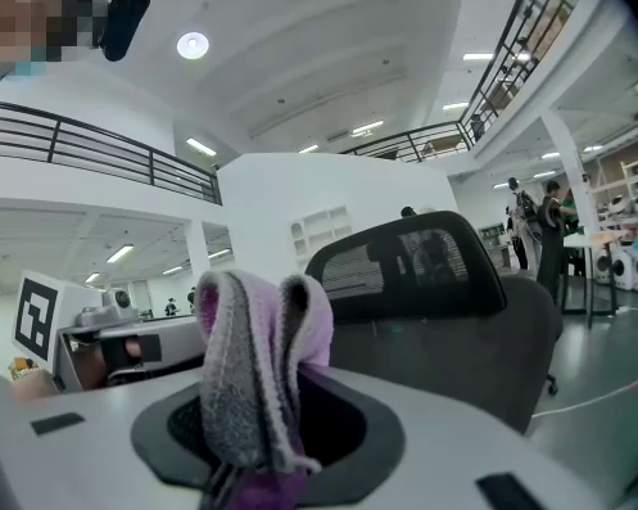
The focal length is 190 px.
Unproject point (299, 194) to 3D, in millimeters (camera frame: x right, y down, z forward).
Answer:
(-297, -1001, 3150)

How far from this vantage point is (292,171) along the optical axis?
3.205 metres

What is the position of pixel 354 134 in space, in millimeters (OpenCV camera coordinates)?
(1488, -4512, 6867)

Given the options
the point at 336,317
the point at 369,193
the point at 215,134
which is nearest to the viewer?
the point at 336,317

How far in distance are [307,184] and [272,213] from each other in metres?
0.770

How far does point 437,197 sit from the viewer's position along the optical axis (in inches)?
110.21

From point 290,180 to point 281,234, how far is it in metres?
0.942

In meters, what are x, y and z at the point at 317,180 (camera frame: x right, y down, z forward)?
(0.004, -1.210, 3.100)

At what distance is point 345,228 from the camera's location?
295.5 cm

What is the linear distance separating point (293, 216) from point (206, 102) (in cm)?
415.6

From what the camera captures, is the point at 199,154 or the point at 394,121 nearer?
the point at 199,154

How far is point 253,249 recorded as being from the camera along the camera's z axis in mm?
3360

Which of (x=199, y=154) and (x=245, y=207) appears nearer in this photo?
(x=245, y=207)

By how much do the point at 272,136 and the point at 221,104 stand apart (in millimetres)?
2247

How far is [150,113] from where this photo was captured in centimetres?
237.6

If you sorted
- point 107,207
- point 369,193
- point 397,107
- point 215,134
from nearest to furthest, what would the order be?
1. point 107,207
2. point 369,193
3. point 215,134
4. point 397,107

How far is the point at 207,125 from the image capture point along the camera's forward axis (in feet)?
12.845

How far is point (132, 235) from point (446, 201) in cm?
533.3

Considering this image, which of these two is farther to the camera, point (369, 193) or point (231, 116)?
point (231, 116)

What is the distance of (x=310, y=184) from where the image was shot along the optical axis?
3126mm

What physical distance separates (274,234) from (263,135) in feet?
15.870

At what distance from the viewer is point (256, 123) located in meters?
5.534

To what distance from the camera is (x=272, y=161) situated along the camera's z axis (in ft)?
10.841
